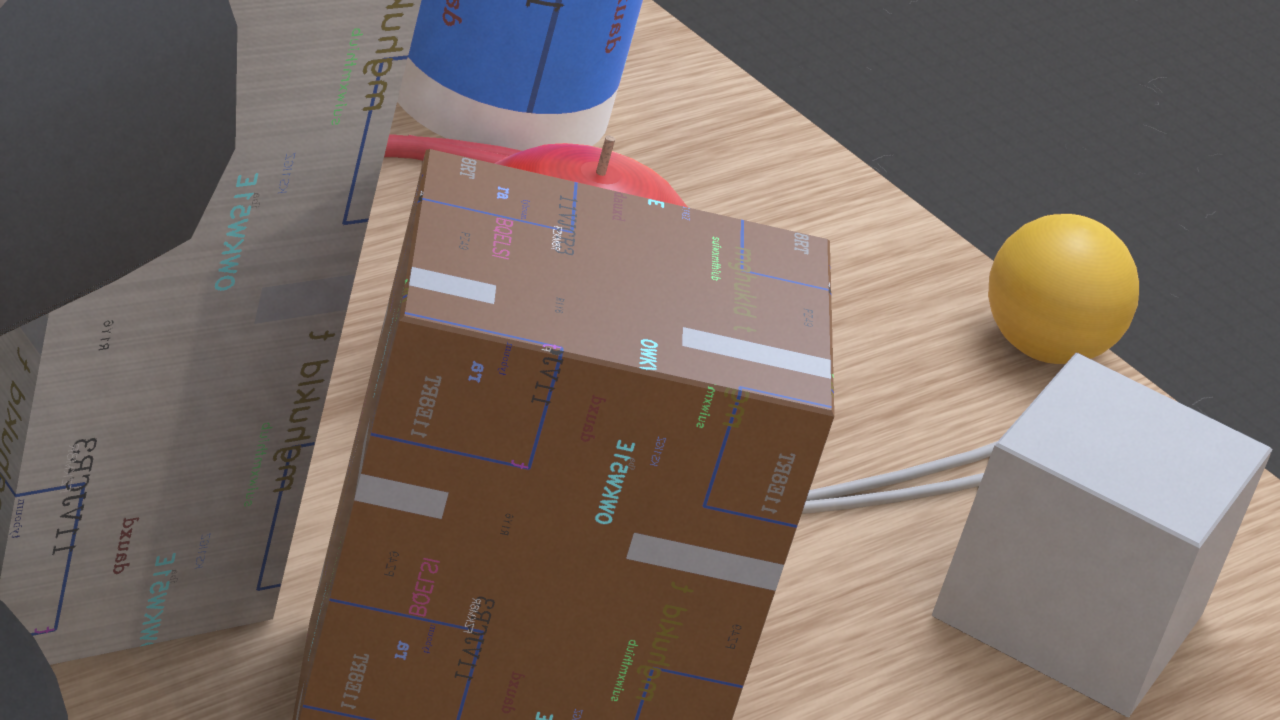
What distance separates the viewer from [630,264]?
2.386 ft

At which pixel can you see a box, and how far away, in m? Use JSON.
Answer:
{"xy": [571, 458], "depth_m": 0.709}

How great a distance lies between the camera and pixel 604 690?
0.741 metres

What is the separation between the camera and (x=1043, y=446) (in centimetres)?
85.1

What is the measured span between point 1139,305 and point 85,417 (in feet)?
5.615

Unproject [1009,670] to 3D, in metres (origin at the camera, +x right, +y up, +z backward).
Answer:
(0.089, -0.075, -0.867)

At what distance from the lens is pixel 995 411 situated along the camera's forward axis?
95.9 cm

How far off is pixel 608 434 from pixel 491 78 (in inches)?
11.90

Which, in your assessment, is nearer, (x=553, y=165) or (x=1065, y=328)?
(x=553, y=165)

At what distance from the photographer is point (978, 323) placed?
0.993 m

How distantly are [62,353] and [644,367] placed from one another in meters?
0.122

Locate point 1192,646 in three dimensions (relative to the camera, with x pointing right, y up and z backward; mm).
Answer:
(137, -71, -893)

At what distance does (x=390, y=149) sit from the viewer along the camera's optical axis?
3.232ft

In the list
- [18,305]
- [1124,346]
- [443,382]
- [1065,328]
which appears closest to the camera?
[18,305]

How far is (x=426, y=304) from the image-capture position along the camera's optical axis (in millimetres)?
697

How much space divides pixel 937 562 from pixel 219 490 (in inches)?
8.02

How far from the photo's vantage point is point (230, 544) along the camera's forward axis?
79.1 centimetres

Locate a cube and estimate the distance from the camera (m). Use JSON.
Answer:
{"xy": [1100, 532], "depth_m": 0.844}

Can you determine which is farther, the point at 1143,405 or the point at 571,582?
the point at 1143,405
